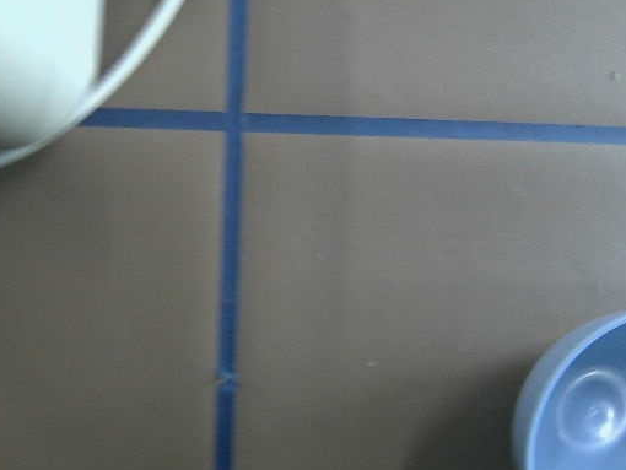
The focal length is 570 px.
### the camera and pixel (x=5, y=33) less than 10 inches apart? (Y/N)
Y.

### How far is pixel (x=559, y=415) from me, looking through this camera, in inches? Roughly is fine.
About 12 inches.

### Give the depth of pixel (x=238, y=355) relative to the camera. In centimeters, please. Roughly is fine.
About 30 centimeters.

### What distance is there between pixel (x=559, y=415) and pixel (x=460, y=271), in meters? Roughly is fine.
About 0.09 meters.

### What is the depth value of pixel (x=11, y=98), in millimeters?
About 209 millimeters.

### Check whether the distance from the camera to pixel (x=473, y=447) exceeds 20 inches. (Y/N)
N.

